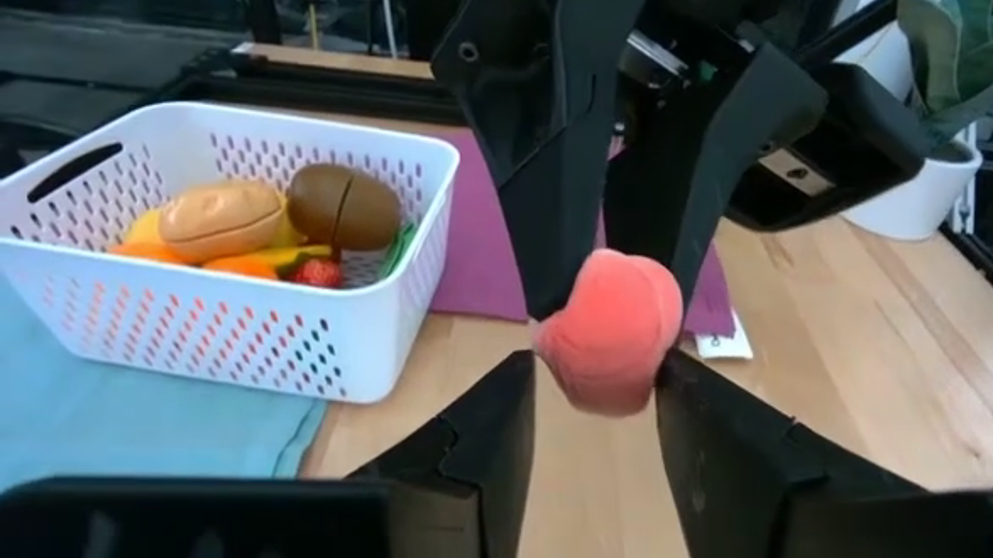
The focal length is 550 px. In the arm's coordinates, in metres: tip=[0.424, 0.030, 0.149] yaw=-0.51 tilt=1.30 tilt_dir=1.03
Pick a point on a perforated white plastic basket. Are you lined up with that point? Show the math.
Perforated white plastic basket: at (175, 320)
Spot straight below the gripper: (597, 373)
Gap right in the image ≈ -0.165 m
Gap up in the image ≈ 0.105 m
Image right, in the arm's axes = (cos(yaw), sin(yaw)) = (cos(-0.51), sin(-0.51)) = (0.873, -0.488)
Image up, in the arm's axes = (-sin(yaw), cos(yaw)) = (0.488, 0.873)
Move = gap right * image right + gap up * image up = -0.165 * (0.873, -0.488) + 0.105 * (0.488, 0.873) = (-0.093, 0.172) m
New position = tip + move = (0.424, 0.030) + (-0.093, 0.172) = (0.331, 0.202) m
Distance to move = sqrt((-0.093)^2 + 0.172^2) = 0.196 m
Lined up (within 0.02 m)? 0.196 >= 0.02, so no
